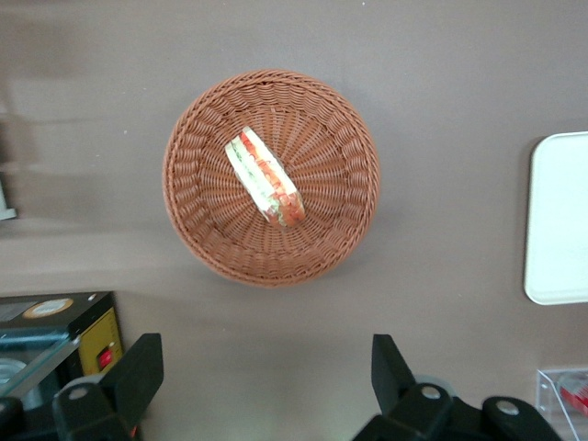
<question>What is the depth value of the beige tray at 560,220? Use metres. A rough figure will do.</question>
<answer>0.54 m</answer>
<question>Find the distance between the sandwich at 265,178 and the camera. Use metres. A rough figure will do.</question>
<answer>0.43 m</answer>
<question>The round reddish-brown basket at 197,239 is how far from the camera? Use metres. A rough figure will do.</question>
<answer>0.51 m</answer>
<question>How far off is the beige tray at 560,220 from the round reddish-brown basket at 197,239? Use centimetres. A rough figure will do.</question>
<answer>54 cm</answer>
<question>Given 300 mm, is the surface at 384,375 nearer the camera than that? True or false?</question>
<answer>true</answer>
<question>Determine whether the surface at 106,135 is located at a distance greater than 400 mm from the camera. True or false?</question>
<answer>true</answer>
